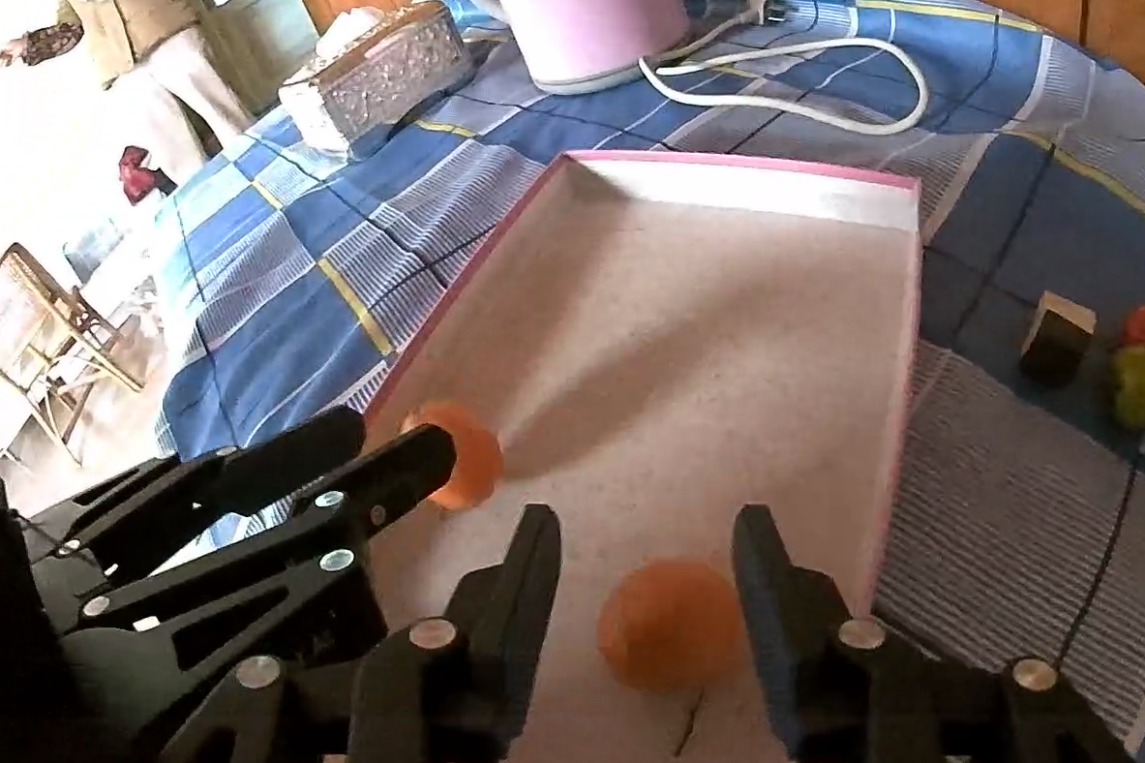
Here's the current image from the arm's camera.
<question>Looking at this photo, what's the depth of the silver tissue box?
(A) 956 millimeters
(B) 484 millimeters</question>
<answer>(B)</answer>
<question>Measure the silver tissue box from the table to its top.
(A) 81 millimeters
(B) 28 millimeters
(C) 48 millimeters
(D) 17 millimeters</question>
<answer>(A)</answer>
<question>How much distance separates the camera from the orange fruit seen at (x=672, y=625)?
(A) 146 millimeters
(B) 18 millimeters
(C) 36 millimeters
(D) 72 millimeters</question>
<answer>(A)</answer>
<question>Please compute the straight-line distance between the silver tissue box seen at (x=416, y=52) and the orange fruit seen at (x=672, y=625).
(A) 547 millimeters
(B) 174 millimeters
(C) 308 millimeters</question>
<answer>(A)</answer>
